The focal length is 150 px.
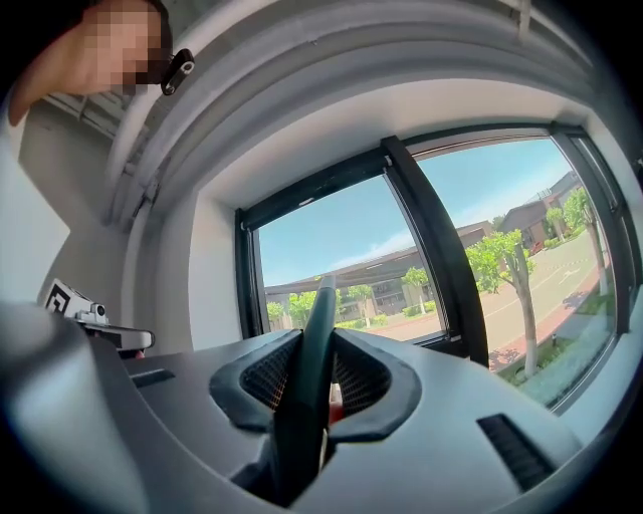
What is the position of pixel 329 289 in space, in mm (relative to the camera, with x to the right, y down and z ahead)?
(11, 34, 142)

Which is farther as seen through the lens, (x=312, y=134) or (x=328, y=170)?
(x=328, y=170)

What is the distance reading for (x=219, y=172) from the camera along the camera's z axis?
1.916ft

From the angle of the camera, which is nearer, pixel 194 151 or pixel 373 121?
pixel 373 121

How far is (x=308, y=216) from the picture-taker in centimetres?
81.5

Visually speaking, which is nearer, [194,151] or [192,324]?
[192,324]

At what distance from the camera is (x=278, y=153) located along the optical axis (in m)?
0.583

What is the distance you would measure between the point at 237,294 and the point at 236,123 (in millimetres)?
873

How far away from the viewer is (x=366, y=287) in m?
0.629

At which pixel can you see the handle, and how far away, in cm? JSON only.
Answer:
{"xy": [313, 346], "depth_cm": 9.4}

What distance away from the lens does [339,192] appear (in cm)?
77.0

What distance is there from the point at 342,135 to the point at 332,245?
0.506m

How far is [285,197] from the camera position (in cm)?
74.9

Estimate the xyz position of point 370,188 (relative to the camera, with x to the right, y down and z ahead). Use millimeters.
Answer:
(264, -332, 704)

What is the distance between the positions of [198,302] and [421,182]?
39.56 inches

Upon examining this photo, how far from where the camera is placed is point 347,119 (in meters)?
0.482

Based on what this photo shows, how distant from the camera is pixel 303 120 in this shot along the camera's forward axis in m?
0.463

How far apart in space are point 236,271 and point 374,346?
32.27 inches
